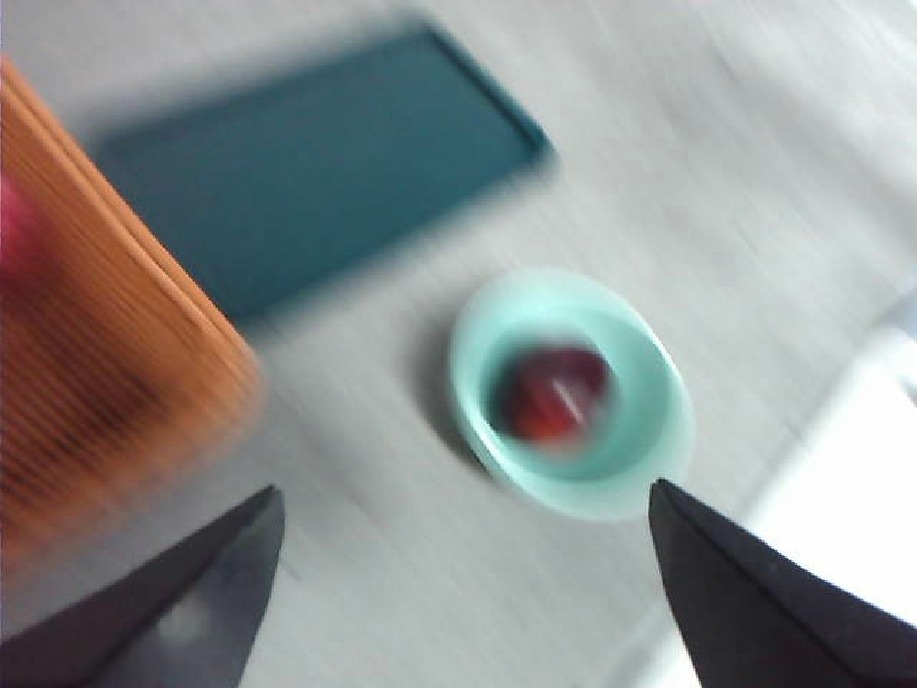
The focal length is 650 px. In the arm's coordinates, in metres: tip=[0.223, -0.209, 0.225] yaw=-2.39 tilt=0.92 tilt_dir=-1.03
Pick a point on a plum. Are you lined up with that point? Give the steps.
Plum: pixel (556, 394)
Where the gripper would land if lowered vertically: (355, 638)
Gap right in the picture ≈ 0.083 m
Gap up in the picture ≈ 0.105 m
Picture right, in the arm's axes = (cos(yaw), sin(yaw)) = (cos(-2.39), sin(-2.39)) = (-0.731, -0.683)
Picture up, in the arm's axes = (-sin(yaw), cos(yaw)) = (0.683, -0.731)
Move = gap right · picture right + gap up · picture up = 0.083 · (-0.731, -0.683) + 0.105 · (0.683, -0.731) = (0.011, -0.133) m
New position = tip + move = (0.223, -0.209) + (0.011, -0.133) = (0.234, -0.342) m
Distance to move = √(0.011² + (-0.133)²) = 0.133 m
Lined up (within 0.02 m)? 0.133 ≥ 0.02, so no
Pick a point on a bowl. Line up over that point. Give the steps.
Bowl: pixel (639, 459)
Where the gripper would land if lowered vertically: (355, 638)
Gap right in the picture ≈ 0.136 m
Gap up in the picture ≈ 0.084 m
Picture right, in the arm's axes = (cos(yaw), sin(yaw)) = (cos(-2.39), sin(-2.39)) = (-0.731, -0.683)
Picture up, in the arm's axes = (-sin(yaw), cos(yaw)) = (0.683, -0.731)
Move = gap right · picture right + gap up · picture up = 0.136 · (-0.731, -0.683) + 0.084 · (0.683, -0.731) = (-0.042, -0.154) m
New position = tip + move = (0.223, -0.209) + (-0.042, -0.154) = (0.181, -0.363) m
Distance to move = √((-0.042)² + (-0.154)²) = 0.160 m
Lined up to begin with (within 0.02 m)? 0.160 ≥ 0.02, so no
